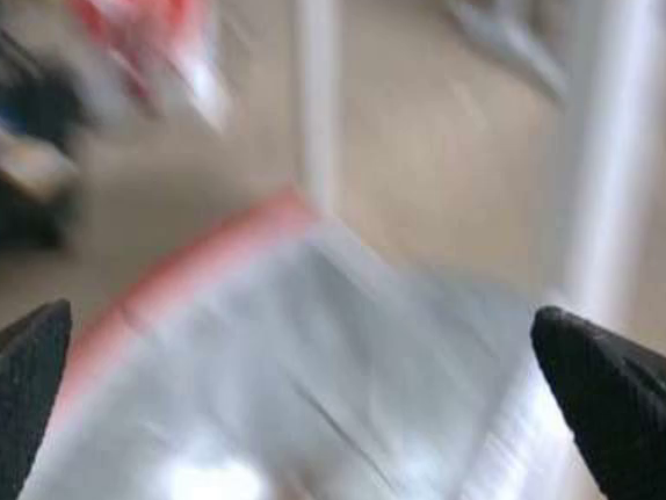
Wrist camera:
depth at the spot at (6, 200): 0.913 m
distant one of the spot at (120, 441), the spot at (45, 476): the spot at (120, 441)
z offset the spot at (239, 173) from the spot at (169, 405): 0.808 m
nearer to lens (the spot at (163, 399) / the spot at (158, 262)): the spot at (163, 399)
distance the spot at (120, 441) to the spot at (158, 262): 0.641 m
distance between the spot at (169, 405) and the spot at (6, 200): 0.731 m
